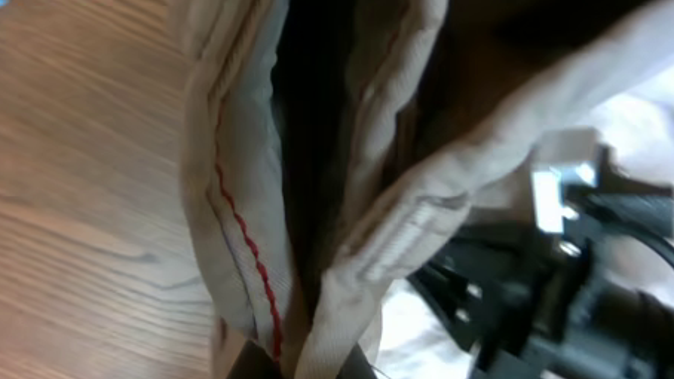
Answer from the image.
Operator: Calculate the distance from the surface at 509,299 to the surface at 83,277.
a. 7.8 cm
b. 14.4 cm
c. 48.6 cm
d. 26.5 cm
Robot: d
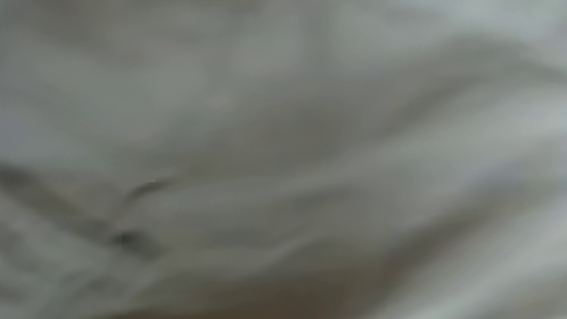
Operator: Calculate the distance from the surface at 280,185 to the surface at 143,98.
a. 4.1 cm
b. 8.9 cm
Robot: a
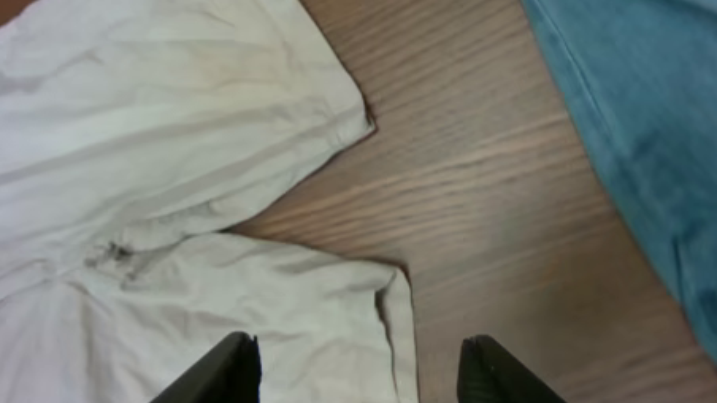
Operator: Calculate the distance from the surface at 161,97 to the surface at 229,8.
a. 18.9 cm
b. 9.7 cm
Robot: b
